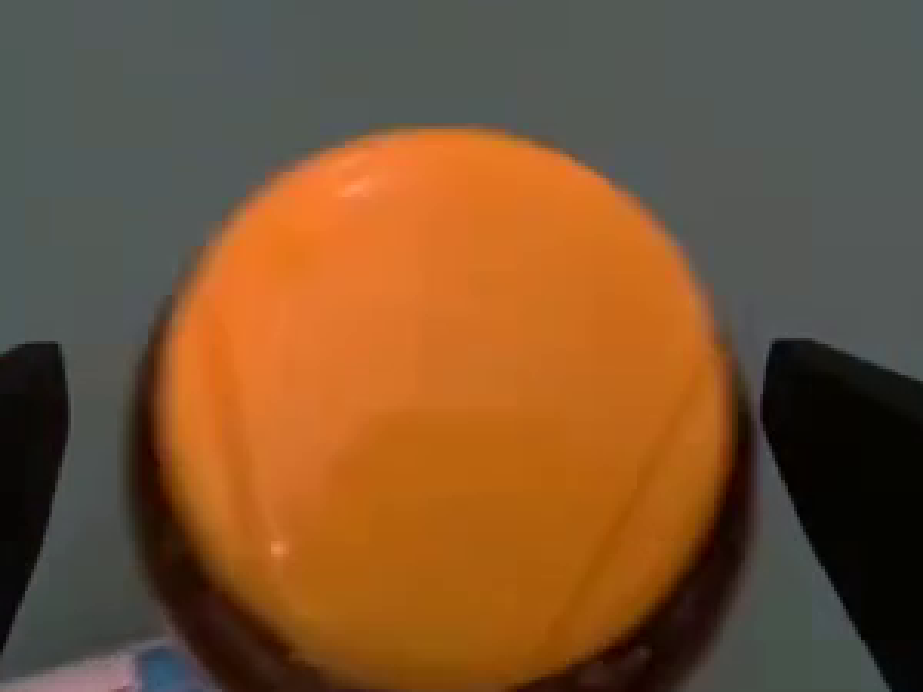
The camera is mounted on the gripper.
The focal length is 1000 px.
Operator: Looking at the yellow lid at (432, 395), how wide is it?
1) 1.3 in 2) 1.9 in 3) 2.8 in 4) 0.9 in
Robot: 2) 1.9 in
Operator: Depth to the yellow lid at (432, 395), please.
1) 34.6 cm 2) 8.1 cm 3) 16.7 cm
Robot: 2) 8.1 cm
